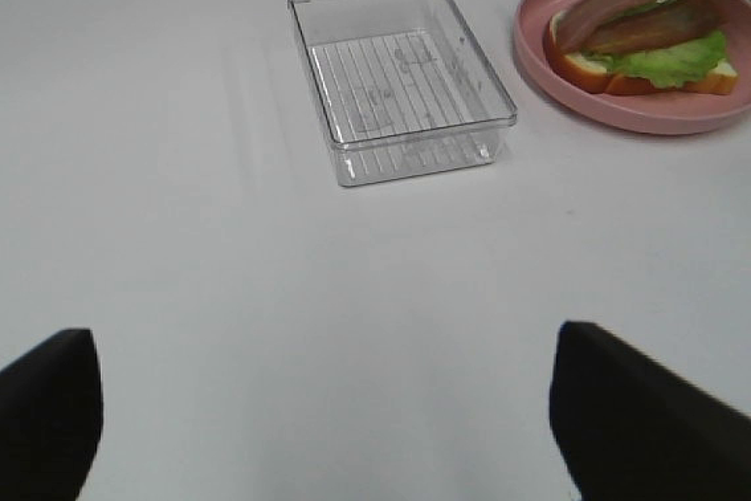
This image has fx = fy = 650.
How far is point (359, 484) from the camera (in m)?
0.341
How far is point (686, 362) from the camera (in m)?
0.383
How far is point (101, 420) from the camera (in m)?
0.121
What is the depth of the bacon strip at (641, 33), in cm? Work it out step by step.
Real size ≈ 10.7 cm
Endpoints: (588, 50), (716, 9)
Size in the image = sqrt((716 - 588)^2 + (50 - 9)^2) = 134 px
Depth = focal length * real size / size in the image = 650 * 10.7 / 134 = 51.9 cm
